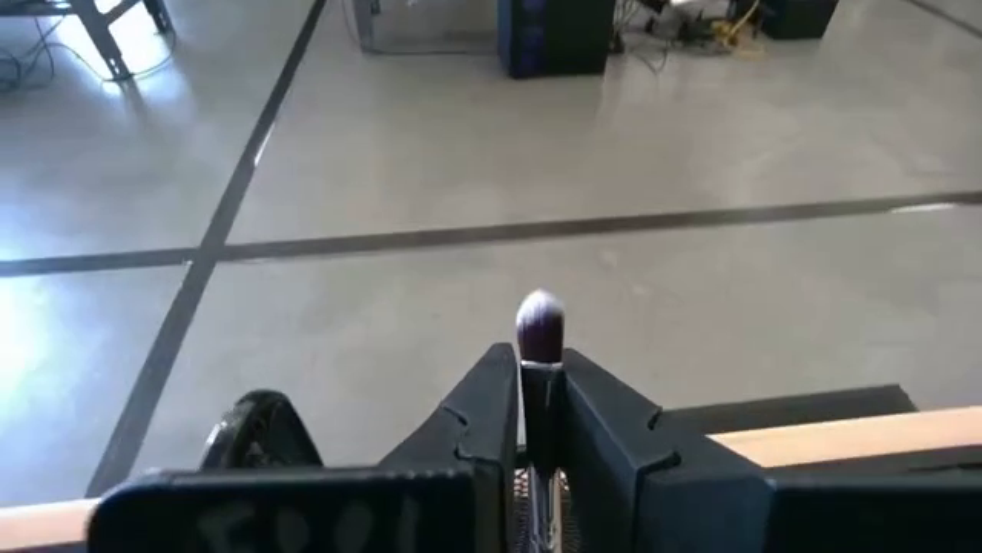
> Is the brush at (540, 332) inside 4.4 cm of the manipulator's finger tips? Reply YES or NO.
YES
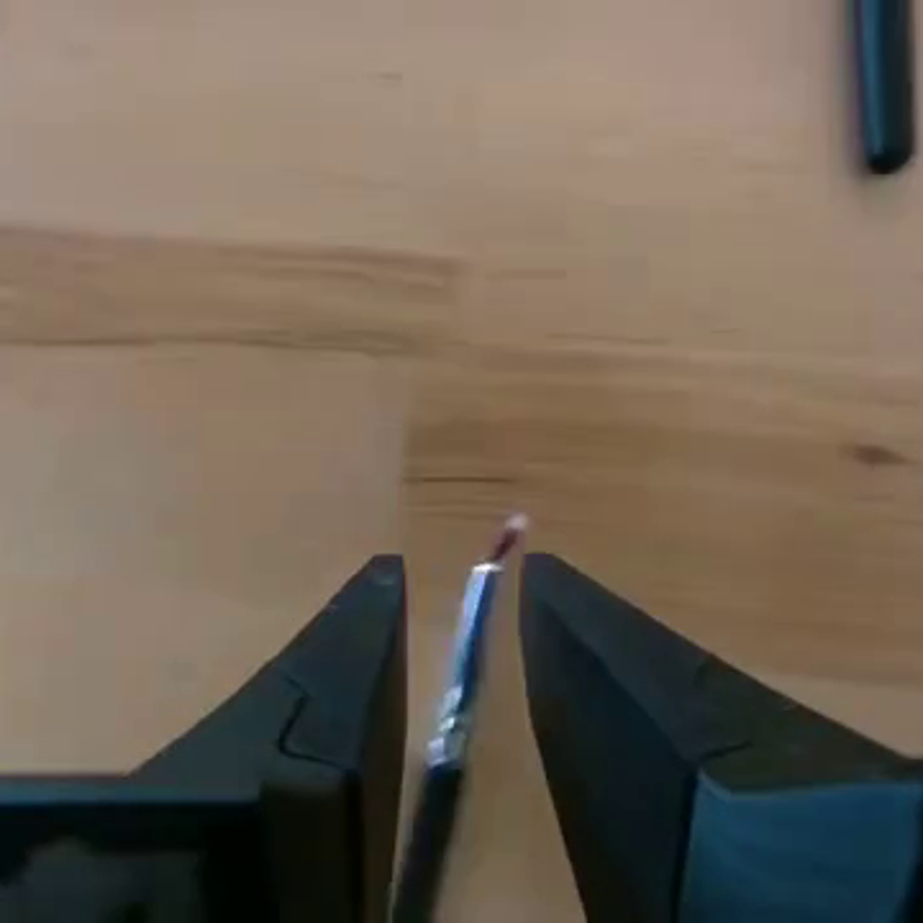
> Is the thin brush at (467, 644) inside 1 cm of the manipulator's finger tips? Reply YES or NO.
NO
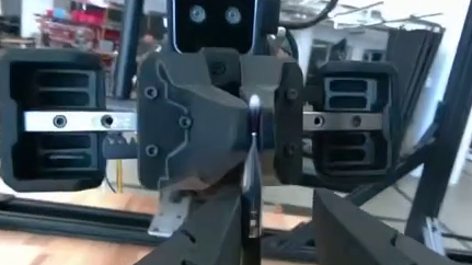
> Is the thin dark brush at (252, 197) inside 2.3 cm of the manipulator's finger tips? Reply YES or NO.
YES
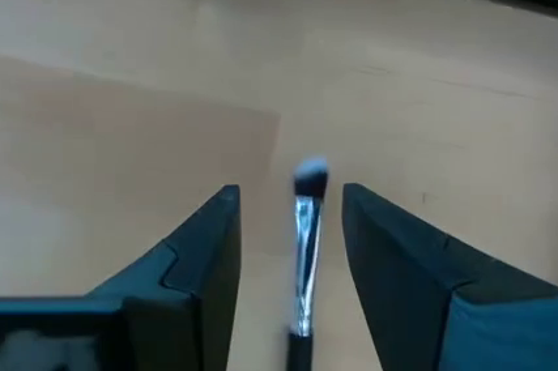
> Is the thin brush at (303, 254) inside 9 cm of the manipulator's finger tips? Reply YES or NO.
YES
